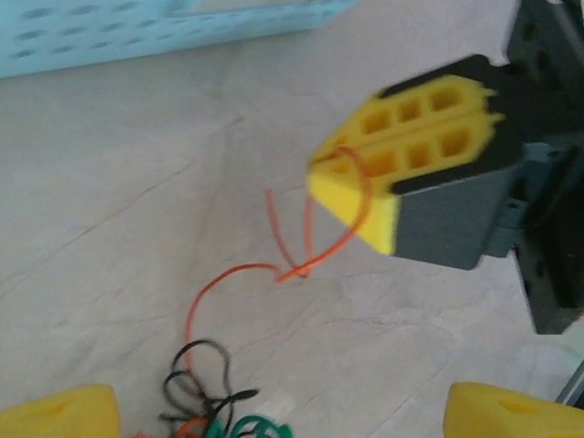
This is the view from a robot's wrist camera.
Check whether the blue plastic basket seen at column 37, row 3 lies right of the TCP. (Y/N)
N
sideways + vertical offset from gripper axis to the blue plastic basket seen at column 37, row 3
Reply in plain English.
The in-plane displacement from the gripper axis to the blue plastic basket seen at column 37, row 3 amounts to 62 mm to the left and 71 mm up.
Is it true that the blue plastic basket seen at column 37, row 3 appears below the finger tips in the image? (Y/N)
N.
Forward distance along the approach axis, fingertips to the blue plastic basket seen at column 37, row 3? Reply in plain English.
The approach depth from the fingertips to the blue plastic basket seen at column 37, row 3 is about 67 mm.
